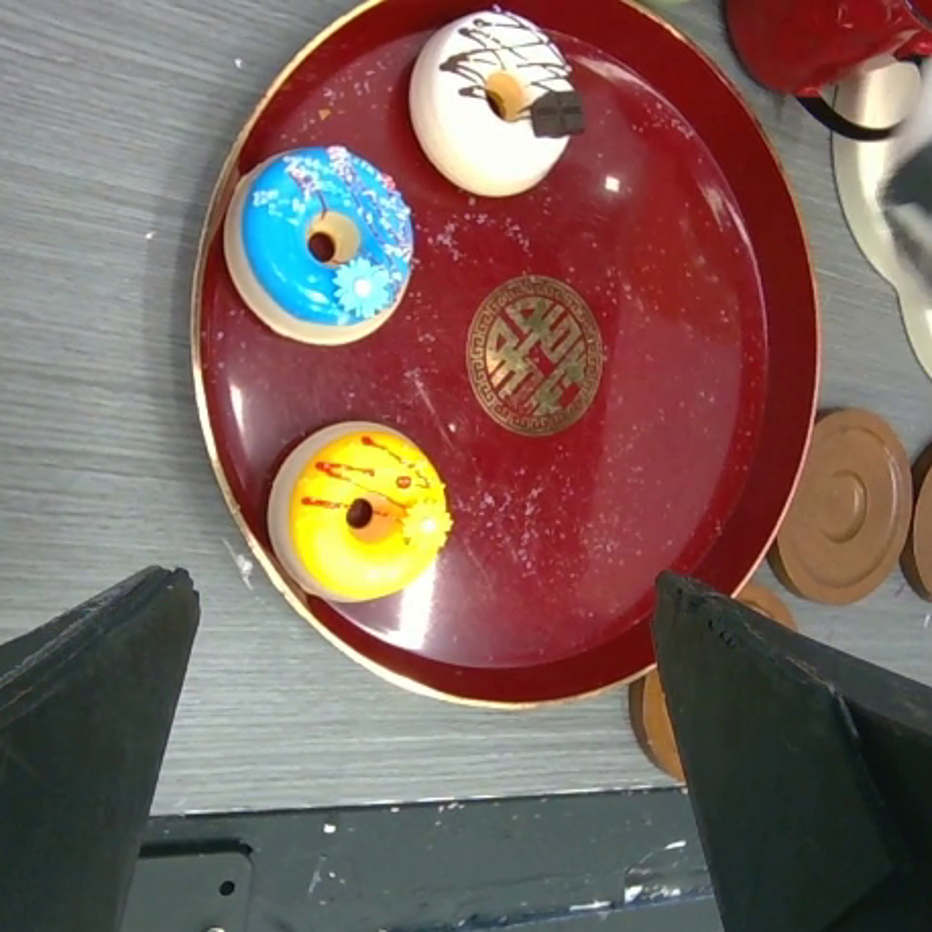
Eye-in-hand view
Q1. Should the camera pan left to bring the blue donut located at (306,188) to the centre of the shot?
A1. yes

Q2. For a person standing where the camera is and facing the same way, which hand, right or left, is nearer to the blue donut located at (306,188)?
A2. left

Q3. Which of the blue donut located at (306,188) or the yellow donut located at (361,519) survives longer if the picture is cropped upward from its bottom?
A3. the blue donut

